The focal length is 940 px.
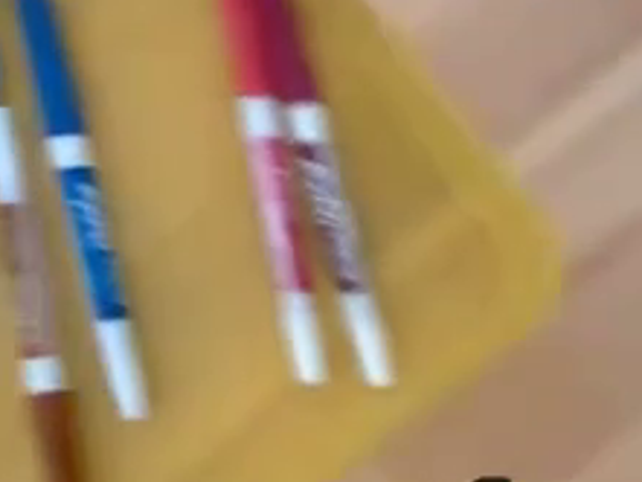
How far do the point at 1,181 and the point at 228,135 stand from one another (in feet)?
0.23

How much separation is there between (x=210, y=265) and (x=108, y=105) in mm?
59

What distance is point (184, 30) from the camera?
0.32 meters

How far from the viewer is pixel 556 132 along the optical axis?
30.2 cm

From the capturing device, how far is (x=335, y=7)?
0.32 metres

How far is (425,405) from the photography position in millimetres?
296

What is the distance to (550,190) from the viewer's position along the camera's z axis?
0.30 meters

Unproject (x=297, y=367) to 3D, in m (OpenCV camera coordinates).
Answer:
(-0.006, 0.040, 0.299)

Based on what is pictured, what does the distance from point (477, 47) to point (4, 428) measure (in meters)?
0.19

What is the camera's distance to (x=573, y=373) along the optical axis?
29.1cm

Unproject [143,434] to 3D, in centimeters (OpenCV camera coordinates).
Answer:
(-5.5, 6.1, 30.5)

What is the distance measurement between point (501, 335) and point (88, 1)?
16.7 cm

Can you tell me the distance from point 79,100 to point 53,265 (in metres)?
0.05

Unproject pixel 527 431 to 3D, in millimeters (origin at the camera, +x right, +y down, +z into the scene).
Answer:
(66, 60, 291)

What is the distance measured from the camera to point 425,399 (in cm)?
29.6

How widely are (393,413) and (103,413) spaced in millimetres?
91

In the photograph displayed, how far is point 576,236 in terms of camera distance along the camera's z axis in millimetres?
297

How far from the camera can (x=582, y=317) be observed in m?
0.29
